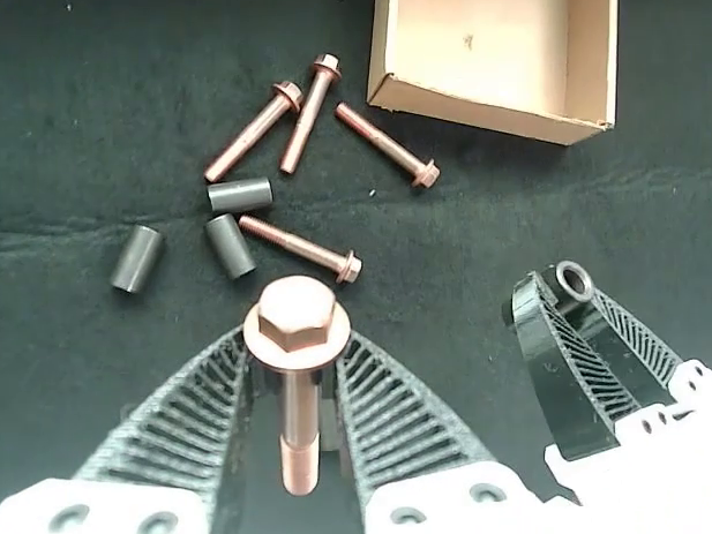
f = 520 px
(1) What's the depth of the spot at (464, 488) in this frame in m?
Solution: ~0.079 m
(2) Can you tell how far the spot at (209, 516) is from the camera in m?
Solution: ~0.076 m
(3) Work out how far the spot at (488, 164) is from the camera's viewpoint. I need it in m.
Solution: ~0.338 m
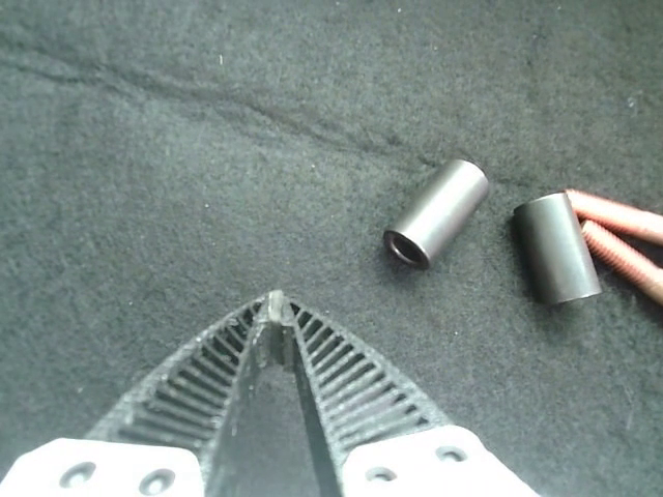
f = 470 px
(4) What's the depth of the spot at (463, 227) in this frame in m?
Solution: ~0.154 m
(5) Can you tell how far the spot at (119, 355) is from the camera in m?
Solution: ~0.132 m
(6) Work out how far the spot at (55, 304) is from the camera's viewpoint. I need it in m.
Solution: ~0.134 m
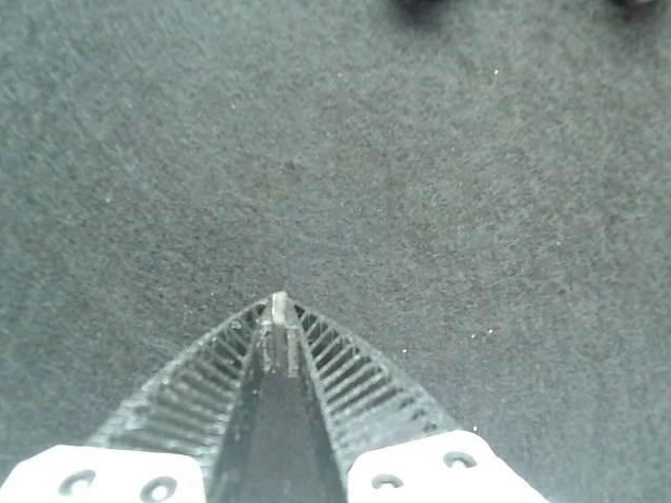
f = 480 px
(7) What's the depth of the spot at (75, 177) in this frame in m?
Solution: ~0.147 m
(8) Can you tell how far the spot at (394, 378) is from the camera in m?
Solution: ~0.102 m
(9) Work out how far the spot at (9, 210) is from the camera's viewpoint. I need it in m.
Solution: ~0.147 m
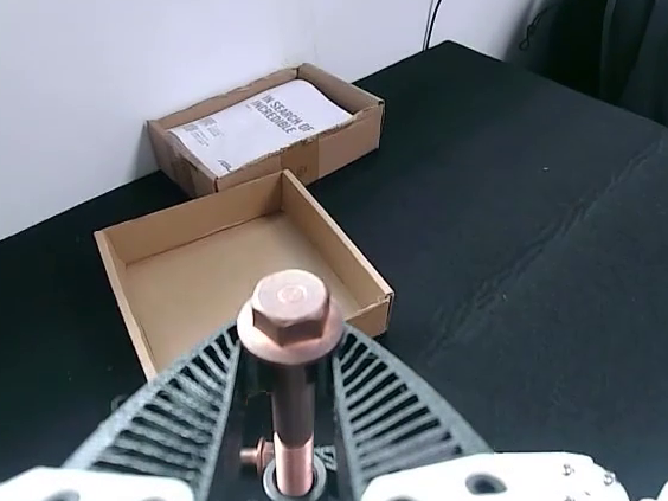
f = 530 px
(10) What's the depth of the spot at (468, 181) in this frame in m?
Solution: ~0.499 m
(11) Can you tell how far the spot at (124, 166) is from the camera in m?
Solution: ~0.481 m
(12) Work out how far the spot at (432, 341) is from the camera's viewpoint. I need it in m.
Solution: ~0.365 m
